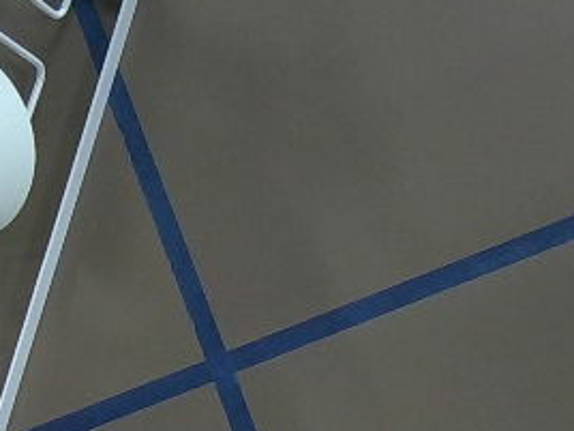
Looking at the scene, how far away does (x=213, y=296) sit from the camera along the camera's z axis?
1.424 ft

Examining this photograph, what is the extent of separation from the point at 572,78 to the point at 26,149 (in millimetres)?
231

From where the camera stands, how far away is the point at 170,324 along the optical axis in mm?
434

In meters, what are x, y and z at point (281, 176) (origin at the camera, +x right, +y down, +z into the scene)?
(-0.002, -0.017, 0.439)

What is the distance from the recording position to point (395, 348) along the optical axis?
42.3 cm

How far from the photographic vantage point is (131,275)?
0.44 metres

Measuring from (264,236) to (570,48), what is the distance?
0.508 feet

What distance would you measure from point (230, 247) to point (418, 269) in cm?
8.2

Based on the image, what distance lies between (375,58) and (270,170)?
0.220ft

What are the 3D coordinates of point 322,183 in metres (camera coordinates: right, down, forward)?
(0.015, -0.014, 0.437)

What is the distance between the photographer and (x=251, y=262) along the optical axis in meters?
0.43

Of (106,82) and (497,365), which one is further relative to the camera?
(106,82)

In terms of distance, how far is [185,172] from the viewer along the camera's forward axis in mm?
444

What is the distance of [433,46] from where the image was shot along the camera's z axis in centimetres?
44.1

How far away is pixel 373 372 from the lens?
0.42 m

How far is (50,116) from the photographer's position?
0.45m

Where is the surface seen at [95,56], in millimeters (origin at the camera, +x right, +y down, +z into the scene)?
(-86, -71, 454)

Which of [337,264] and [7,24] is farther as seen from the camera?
[7,24]

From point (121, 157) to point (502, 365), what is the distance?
0.19 meters

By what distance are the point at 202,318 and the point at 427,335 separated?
0.320 ft
